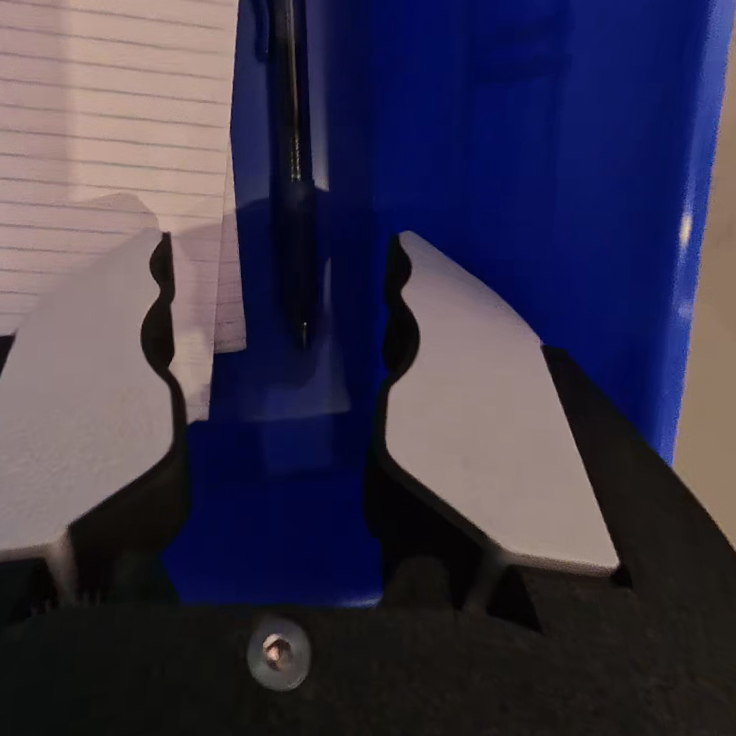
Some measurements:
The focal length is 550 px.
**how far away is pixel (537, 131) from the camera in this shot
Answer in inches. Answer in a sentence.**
Measured from the camera, pixel (537, 131) is 4.0 inches away.

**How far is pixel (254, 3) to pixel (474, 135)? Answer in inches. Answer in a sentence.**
distance from pixel (254, 3) to pixel (474, 135) is roughly 3.0 inches

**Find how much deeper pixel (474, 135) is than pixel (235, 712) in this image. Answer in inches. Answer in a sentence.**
Pixel (474, 135) is farther from the camera than pixel (235, 712) by 2.7 inches.

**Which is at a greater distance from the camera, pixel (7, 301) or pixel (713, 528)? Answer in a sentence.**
Comparing how far pixel (7, 301) and pixel (713, 528) are from the camera, the farther is pixel (7, 301).

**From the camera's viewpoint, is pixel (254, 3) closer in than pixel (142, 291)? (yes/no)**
No

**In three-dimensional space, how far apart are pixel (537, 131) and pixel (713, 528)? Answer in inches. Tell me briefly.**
Straight-line distance, pixel (537, 131) to pixel (713, 528): 2.7 inches.

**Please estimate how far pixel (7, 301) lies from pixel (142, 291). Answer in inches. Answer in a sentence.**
Measured in 3D, the distance from pixel (7, 301) to pixel (142, 291) is 3.0 inches.

